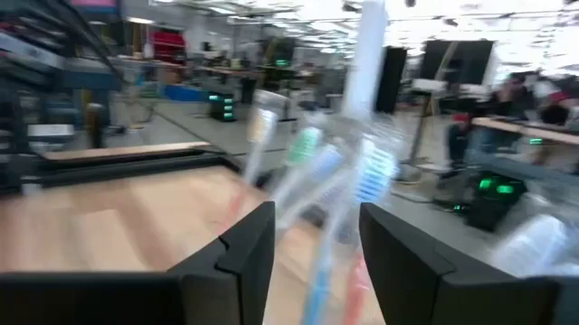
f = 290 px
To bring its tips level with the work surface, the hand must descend 6.8 inches.
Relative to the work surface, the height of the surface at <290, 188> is 5.4 inches.
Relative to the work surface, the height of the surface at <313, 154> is 6.5 inches.
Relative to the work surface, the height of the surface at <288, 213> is 4.9 inches.
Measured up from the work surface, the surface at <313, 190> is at 5.7 inches.
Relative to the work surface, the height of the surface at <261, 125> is 6.6 inches.
